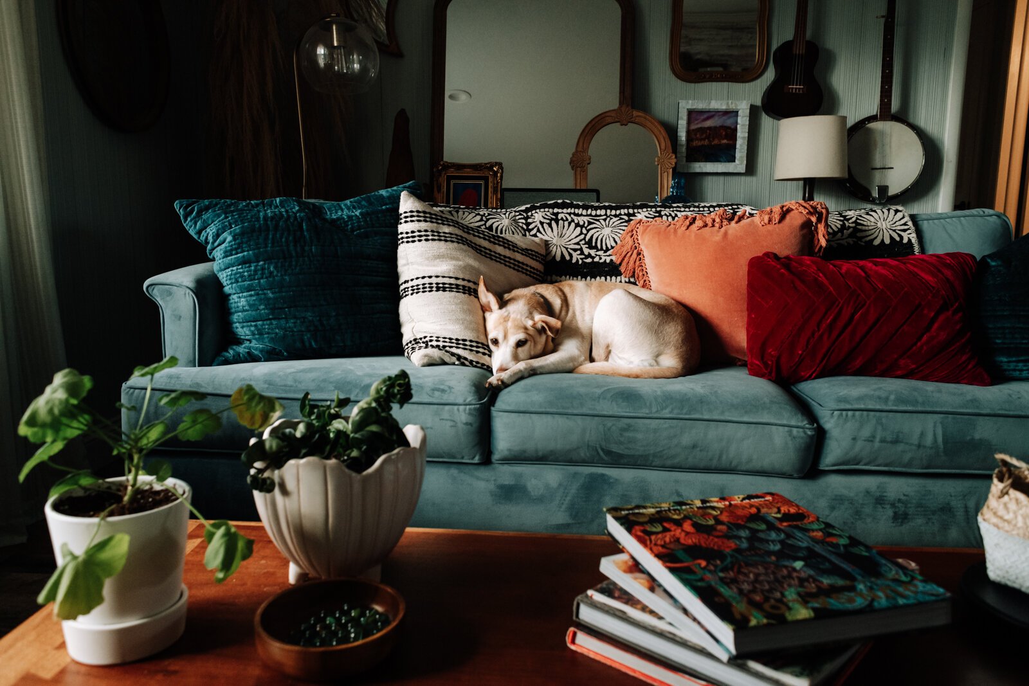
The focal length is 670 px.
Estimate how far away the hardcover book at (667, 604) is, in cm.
67.8
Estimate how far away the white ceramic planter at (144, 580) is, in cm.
65.7
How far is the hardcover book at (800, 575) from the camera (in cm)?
65.8
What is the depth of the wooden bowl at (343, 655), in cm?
66.0
